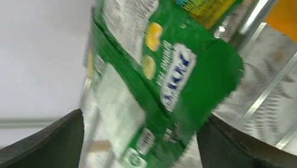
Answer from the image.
For this image, is the green-white bag at (x=153, y=69) less than 0.09 metres away from the camera?
=> No
Okay, pixel (x=12, y=141) versus pixel (x=68, y=1): which one's closer to the camera?
=> pixel (x=68, y=1)
Of pixel (x=153, y=137) and pixel (x=25, y=140), which lies nearer to the camera?
=> pixel (x=25, y=140)
Please identify which of pixel (x=187, y=7) and pixel (x=256, y=51) is nearest the camera.
=> pixel (x=187, y=7)
Give me the depth of pixel (x=205, y=35). Give it in meters. Roughly is fine.
=> 0.12
What's the as-the-crow-flies distance from the green-white bag at (x=153, y=69) to pixel (x=187, y=7), in meters? Roughly is fine.
=> 0.04
how far is pixel (x=68, y=1) from pixel (x=12, y=141) in real life
Give it in meters. Roughly is fine.
=> 0.56
